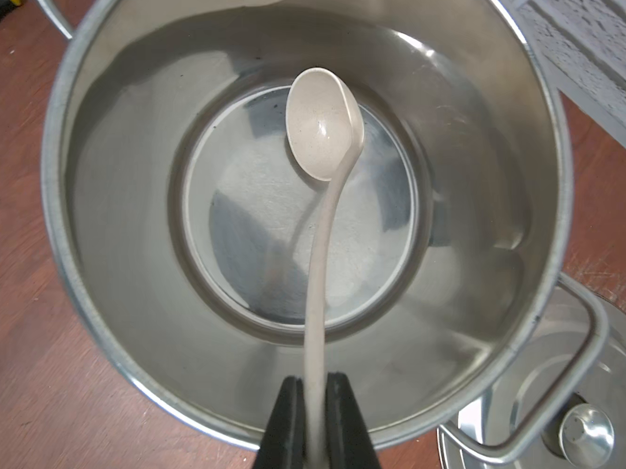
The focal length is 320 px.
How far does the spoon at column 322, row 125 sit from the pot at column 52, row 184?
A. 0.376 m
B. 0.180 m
B
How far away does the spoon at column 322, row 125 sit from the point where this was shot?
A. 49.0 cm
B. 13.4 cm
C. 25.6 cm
C
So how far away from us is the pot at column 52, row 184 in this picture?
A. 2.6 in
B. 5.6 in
B
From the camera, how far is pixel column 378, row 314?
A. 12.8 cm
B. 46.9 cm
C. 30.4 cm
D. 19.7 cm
C
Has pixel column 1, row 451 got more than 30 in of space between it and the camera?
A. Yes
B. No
B
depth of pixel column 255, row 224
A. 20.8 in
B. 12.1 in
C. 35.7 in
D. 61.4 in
B
